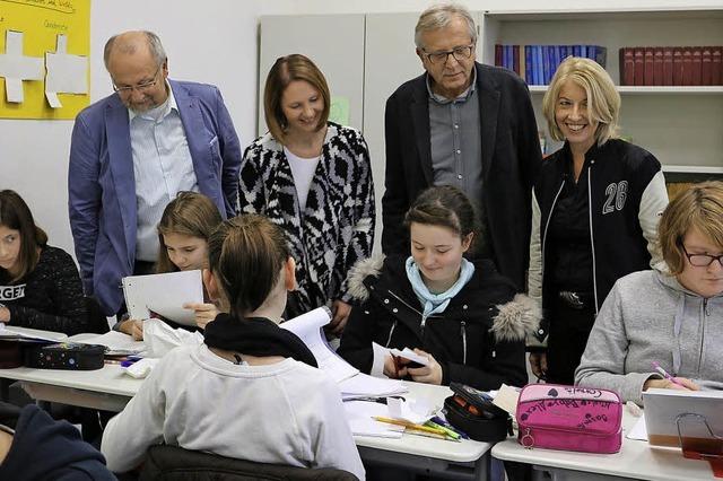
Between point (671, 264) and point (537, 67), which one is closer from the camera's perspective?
point (671, 264)

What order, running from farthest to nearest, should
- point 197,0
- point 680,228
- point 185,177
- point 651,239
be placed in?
point 197,0 → point 185,177 → point 651,239 → point 680,228

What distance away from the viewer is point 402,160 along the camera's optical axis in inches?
134

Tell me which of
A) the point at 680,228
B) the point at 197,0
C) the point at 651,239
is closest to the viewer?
the point at 680,228

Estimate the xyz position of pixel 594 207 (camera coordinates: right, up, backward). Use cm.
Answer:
(76, 11, -302)

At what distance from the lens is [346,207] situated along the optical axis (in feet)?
11.0

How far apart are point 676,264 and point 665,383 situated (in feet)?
1.03

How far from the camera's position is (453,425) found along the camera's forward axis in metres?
2.27

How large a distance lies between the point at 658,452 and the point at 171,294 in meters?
1.60

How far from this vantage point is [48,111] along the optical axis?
401 centimetres

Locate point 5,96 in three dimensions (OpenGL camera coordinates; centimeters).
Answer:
(-145, 59, -376)

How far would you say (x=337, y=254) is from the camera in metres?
3.35

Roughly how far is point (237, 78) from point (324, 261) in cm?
260

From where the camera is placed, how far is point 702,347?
2438mm

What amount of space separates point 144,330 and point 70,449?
5.92 ft

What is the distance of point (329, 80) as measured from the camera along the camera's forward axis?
5.67 metres

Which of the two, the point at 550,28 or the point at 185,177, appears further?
the point at 550,28

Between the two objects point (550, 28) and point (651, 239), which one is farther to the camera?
point (550, 28)

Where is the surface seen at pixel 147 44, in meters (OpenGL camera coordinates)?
(-0.78, 0.72, -3.38)

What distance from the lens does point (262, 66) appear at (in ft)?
19.0

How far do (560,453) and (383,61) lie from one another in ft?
12.4

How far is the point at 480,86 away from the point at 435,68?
193 mm

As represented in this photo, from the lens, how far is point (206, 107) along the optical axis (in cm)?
370
